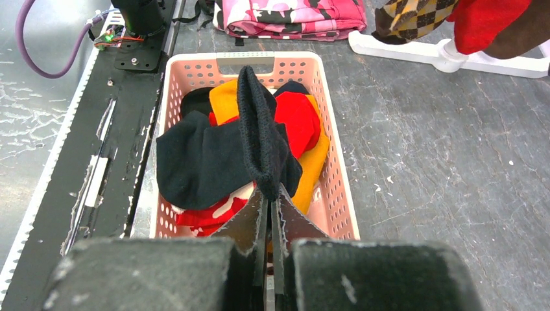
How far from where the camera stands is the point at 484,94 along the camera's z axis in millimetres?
492

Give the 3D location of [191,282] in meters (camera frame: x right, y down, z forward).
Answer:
(-0.009, 0.014, 0.031)

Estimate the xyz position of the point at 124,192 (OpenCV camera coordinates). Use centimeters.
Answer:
(-20.1, 4.9, 37.6)

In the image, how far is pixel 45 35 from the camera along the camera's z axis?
1.584 feet

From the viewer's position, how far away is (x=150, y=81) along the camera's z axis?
45.5 cm

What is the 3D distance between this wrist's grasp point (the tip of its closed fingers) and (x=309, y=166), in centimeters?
20.3

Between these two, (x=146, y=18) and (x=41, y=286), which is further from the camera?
(x=146, y=18)

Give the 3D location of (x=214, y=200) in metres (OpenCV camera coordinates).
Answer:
(-0.066, 0.049, 0.310)

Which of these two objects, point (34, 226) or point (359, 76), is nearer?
point (34, 226)

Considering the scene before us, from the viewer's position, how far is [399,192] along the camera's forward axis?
40.1cm

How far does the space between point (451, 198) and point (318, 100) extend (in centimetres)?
23.8

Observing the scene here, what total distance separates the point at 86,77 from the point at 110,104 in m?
0.074

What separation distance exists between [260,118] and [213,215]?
0.226m

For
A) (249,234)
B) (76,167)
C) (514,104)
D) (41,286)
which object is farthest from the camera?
(514,104)

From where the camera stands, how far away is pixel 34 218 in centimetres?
35.2

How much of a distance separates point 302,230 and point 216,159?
0.813 ft

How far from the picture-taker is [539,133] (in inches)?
18.21

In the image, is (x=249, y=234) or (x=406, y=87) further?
(x=406, y=87)

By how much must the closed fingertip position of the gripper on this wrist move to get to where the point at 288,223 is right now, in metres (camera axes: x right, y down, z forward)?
(0.006, 0.005, -0.060)

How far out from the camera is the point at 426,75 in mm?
502

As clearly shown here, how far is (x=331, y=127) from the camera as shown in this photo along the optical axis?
34.3 cm

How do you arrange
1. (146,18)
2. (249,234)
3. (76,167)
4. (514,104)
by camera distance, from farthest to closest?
(514,104)
(146,18)
(76,167)
(249,234)

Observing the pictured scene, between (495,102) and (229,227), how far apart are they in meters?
0.579

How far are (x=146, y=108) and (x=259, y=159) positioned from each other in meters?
0.379

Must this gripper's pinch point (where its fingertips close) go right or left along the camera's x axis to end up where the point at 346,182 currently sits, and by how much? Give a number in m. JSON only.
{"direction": "right", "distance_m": 0.083}

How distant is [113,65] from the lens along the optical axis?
461mm

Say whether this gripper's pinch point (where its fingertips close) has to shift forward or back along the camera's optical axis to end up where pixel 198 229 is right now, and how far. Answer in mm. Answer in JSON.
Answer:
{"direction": "forward", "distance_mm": 178}
